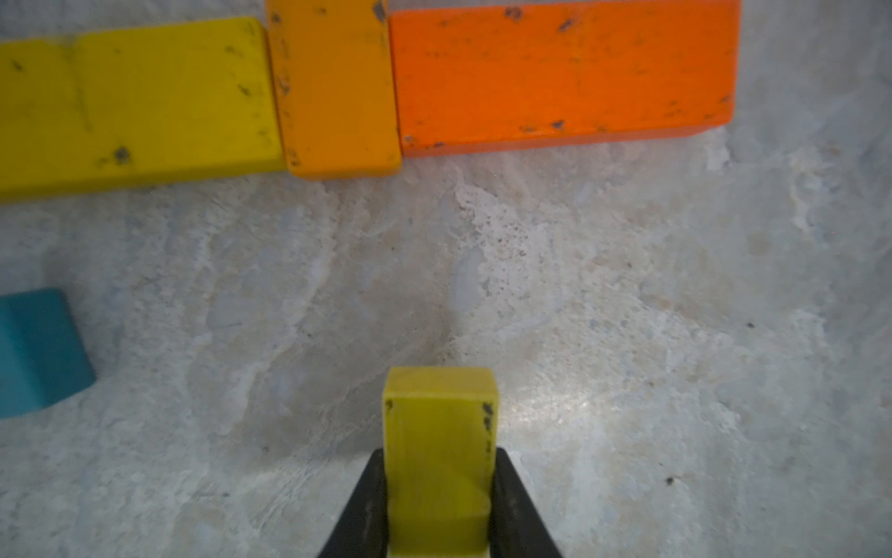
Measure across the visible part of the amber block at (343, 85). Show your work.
Real size ≈ 2.8 cm
Endpoints: (274, 92), (394, 80)
Size in the image = sqrt((394 - 274)^2 + (92 - 80)^2) = 121 px
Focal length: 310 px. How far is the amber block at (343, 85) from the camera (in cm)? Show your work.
Depth = focal length * real size / size in the image = 310 * 2.8 / 121 = 7.2 cm
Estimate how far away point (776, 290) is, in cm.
10.7
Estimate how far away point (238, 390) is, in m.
0.099
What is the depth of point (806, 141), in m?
0.099
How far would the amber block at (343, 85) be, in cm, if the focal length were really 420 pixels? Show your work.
Depth = focal length * real size / size in the image = 420 * 2.8 / 121 = 9.7 cm
